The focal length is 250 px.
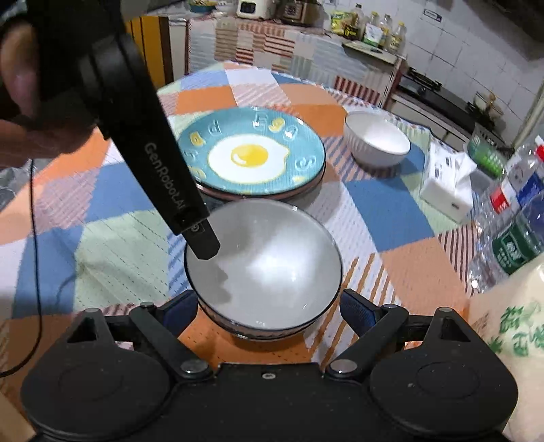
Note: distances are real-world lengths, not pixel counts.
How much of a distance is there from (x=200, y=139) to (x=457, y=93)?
1.67 metres

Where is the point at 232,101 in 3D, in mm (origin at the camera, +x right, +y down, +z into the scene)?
(-73, -284, 476)

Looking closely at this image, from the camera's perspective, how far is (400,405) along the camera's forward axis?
39mm

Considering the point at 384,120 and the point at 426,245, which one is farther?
the point at 384,120

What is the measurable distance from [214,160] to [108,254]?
0.18 m

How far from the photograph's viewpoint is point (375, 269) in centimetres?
28.3

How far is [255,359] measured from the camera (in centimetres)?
21.7

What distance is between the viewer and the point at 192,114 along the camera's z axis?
0.44m

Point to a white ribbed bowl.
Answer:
[377, 143]

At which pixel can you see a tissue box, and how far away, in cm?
(445, 183), 32.4 cm

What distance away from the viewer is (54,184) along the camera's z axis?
0.31 metres

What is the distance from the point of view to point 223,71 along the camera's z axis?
0.58 m

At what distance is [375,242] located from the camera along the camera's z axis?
306 mm

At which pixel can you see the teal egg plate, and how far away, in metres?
(251,156), 0.339 metres

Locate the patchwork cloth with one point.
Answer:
[112,238]

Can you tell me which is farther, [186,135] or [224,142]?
[224,142]

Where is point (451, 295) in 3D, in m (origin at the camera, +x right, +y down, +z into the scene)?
(0.246, 0.077, 0.268)

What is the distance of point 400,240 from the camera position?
0.31m

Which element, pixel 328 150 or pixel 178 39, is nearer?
pixel 328 150

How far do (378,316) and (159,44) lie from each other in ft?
2.81

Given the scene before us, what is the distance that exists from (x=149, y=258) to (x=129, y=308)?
63 mm
